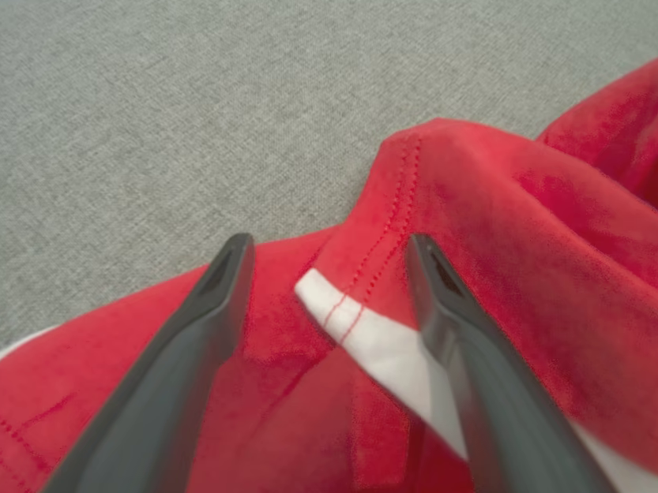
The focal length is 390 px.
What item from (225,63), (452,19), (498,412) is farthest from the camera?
(452,19)

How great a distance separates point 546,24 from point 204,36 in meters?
0.16

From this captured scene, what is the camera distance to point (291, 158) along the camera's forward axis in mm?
123

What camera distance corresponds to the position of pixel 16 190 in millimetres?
104

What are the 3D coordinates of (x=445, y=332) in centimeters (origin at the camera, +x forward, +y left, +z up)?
(8.4, -2.5, -1.8)

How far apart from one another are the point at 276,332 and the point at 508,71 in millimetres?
140

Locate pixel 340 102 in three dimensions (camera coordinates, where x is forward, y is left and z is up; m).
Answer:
(0.136, -0.004, 0.051)

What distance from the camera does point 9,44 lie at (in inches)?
5.06

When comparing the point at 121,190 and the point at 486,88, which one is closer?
the point at 121,190

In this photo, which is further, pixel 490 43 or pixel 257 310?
pixel 490 43

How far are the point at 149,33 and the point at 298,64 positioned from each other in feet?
0.19

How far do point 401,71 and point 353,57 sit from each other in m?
0.02

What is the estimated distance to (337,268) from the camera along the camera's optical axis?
0.340 feet

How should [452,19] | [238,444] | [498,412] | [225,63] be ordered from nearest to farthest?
[498,412] → [238,444] → [225,63] → [452,19]

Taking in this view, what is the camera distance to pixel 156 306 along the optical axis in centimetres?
9.3

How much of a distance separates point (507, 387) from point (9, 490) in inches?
3.94

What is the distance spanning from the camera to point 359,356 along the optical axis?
0.10 m

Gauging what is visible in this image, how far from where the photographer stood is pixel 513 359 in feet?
0.24

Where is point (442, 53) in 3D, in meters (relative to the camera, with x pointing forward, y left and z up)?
(0.155, -0.046, 0.079)

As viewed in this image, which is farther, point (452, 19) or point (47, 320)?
point (452, 19)

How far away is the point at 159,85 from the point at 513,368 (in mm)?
132

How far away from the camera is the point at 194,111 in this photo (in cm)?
12.4

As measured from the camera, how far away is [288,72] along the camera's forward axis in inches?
5.45
